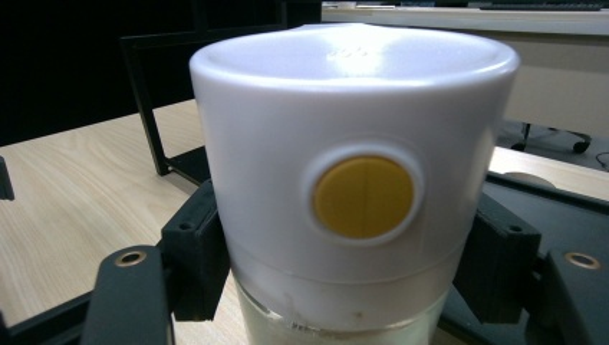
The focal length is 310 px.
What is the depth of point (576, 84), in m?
1.178
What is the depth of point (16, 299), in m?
0.201
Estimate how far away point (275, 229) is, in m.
0.057
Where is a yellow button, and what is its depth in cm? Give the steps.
Location: (364, 190)
Opposite edges: (313, 197), (412, 197)
Span in pixels = 412 - 313 = 99 px
Physical span ~ 1.7 cm
Depth = focal length * physical span / span in pixels = 310 * 1.7 / 99 = 5.3 cm
